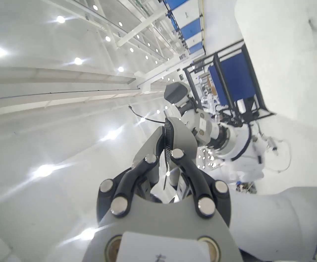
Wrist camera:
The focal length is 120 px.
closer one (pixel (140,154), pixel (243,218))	pixel (140,154)
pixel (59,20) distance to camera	3.032 meters
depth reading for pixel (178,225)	0.054 meters
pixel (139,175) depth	0.078 meters
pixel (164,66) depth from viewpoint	5.779 meters
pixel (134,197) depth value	0.067 meters
